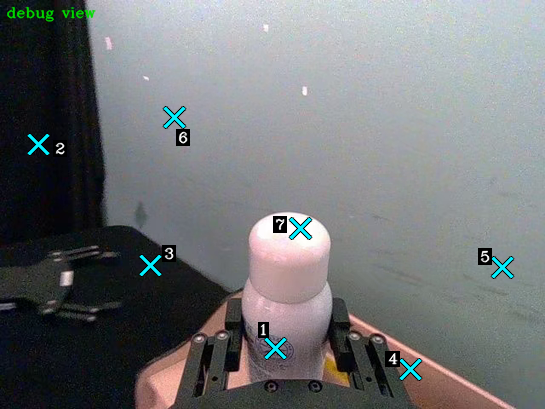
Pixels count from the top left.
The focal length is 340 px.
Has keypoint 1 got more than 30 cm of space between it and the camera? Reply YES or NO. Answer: NO
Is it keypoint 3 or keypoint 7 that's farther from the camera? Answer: Keypoint 3 sits farther back.
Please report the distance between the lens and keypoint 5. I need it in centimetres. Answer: Around 32.0 cm.
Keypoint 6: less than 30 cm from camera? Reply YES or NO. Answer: NO
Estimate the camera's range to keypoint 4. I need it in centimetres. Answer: Estimated at 30.1 cm.
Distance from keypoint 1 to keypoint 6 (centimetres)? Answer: That's roughly 60.9 cm.
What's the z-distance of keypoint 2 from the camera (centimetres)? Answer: It's about 83.4 cm away.
